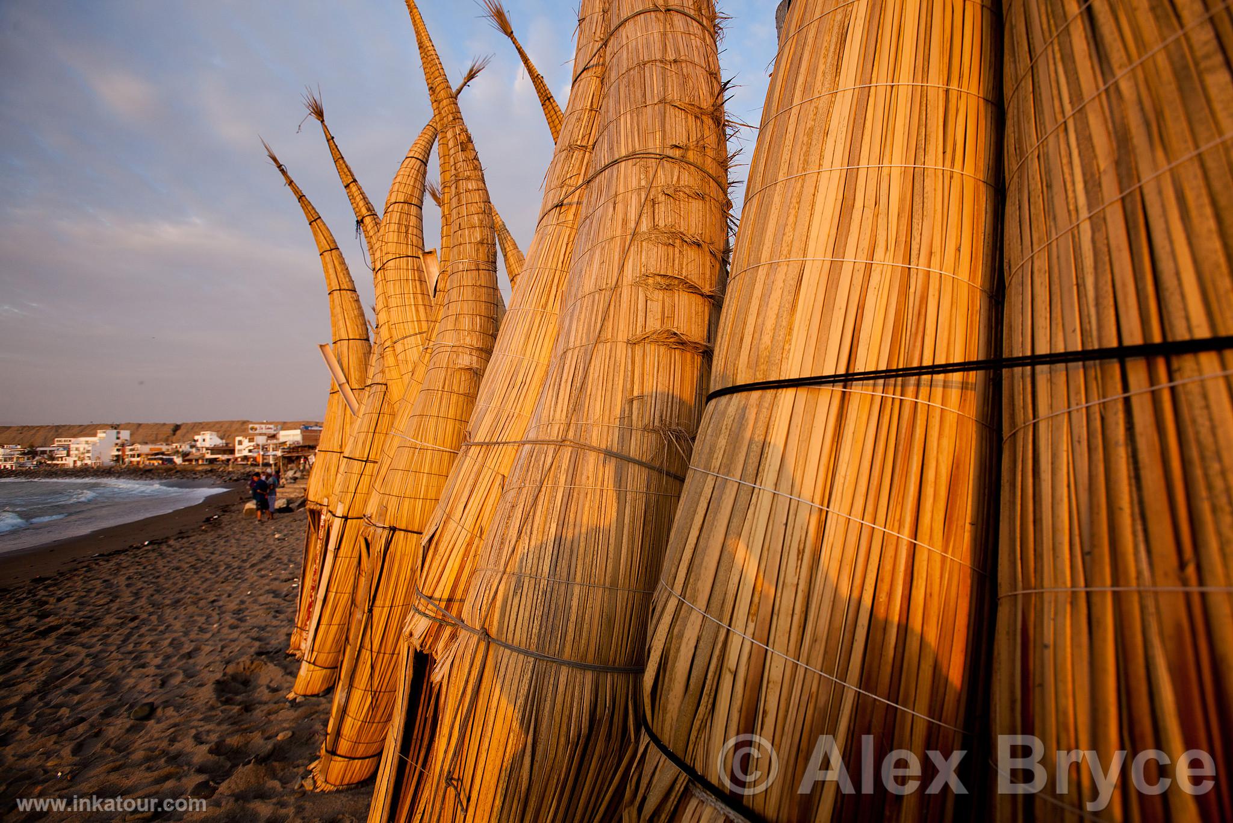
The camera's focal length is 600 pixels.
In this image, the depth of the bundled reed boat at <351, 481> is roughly 3633 millimeters.
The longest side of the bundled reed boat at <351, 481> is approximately 3550 millimeters.
